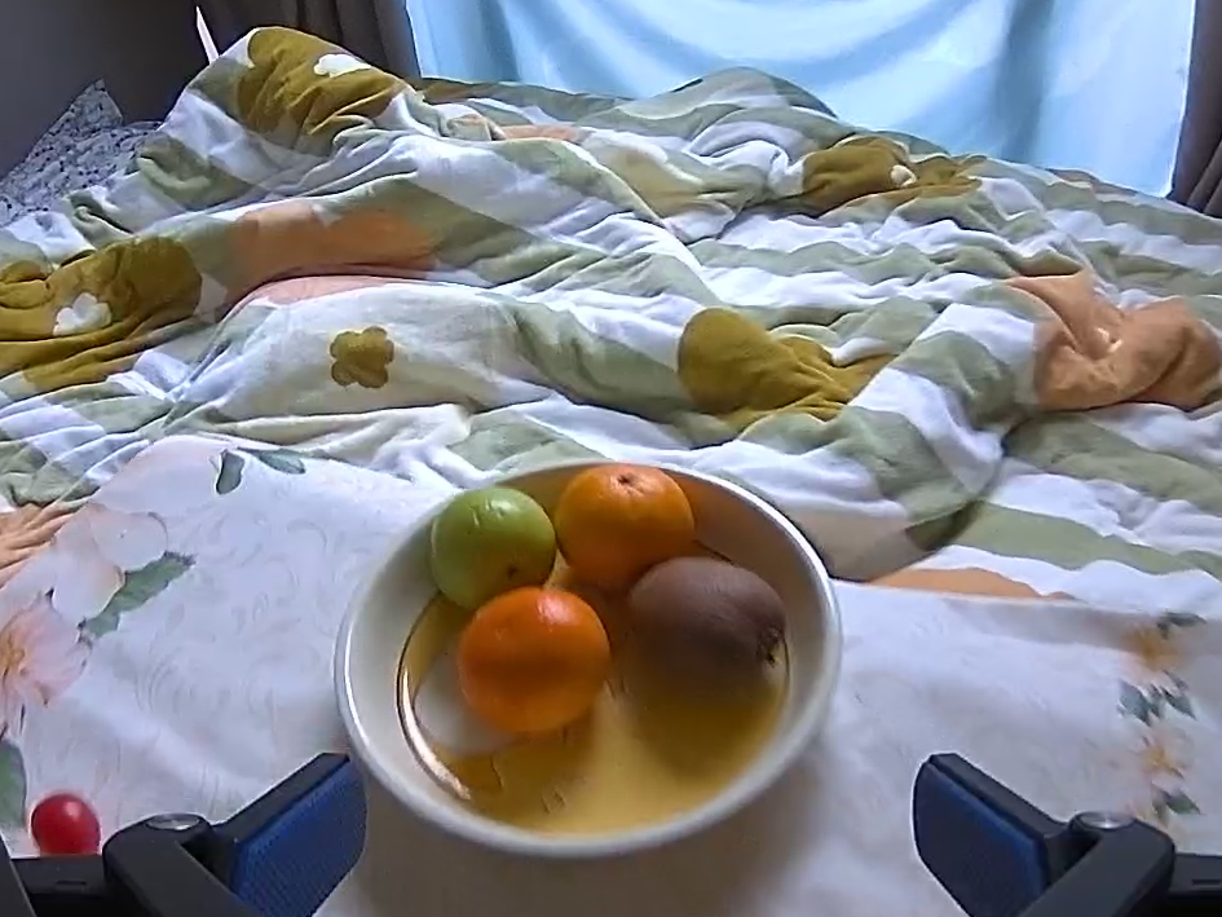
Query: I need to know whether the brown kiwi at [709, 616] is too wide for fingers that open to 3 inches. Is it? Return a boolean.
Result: false
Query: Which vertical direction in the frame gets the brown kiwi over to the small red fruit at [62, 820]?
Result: down
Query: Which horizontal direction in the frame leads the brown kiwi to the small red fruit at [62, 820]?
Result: left
